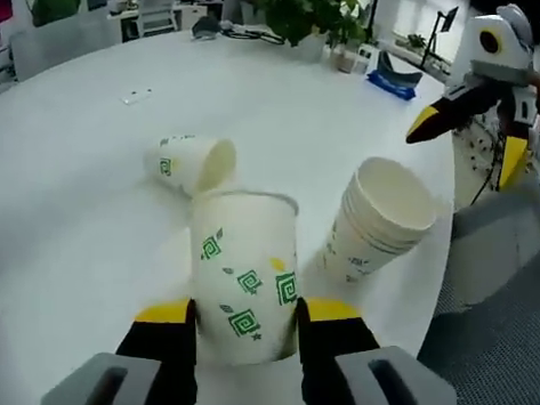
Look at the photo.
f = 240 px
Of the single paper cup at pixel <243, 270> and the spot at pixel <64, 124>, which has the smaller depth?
The single paper cup at pixel <243, 270>.
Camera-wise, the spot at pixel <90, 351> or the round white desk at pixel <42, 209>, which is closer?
The spot at pixel <90, 351>.
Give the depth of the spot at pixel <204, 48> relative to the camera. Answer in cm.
67.6 centimetres.
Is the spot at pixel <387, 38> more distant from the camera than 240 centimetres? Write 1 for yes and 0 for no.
1
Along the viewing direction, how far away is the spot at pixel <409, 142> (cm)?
21.4 centimetres.
